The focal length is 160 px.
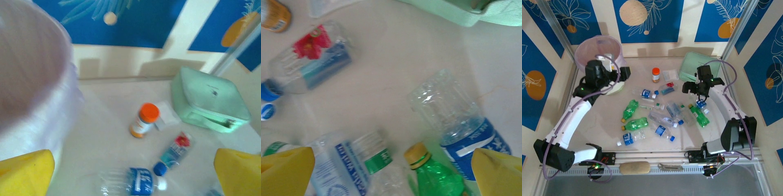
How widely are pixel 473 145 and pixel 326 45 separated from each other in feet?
0.675

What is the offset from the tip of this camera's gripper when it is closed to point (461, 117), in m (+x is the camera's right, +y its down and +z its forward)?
(0.072, -0.014, 0.071)

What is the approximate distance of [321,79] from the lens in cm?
24.4

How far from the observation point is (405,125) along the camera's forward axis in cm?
23.6

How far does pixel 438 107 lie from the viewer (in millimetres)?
169

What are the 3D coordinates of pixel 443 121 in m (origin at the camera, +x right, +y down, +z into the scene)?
(0.056, 0.024, 0.169)

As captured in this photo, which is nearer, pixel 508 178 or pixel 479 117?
pixel 508 178

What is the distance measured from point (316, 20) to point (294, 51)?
8.3 cm

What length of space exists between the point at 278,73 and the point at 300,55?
40 millimetres

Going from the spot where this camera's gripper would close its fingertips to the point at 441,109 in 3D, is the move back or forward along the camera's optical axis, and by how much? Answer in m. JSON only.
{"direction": "forward", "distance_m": 0.075}

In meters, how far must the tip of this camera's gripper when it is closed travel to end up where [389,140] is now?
0.150

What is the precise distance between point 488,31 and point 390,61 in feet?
0.456

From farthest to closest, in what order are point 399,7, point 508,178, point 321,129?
point 321,129, point 399,7, point 508,178

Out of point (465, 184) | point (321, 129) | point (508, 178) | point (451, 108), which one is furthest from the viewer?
point (321, 129)

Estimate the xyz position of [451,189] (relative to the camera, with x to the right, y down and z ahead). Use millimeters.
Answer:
(68, 103, 178)

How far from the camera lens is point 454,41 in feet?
0.727

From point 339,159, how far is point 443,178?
0.425 feet

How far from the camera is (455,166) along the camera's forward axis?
7.06 inches

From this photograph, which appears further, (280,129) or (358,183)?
(280,129)

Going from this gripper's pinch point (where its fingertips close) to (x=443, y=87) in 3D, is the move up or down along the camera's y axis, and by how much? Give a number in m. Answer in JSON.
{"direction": "up", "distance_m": 0.044}

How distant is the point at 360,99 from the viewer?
24.9 cm

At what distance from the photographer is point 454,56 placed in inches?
8.73

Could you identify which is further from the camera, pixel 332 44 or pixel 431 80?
pixel 332 44

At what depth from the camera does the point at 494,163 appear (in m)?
0.075

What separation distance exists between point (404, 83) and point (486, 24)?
0.136 metres

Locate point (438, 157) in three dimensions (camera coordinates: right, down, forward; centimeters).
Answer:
(6.8, 8.5, 22.7)

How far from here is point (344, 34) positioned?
210 millimetres
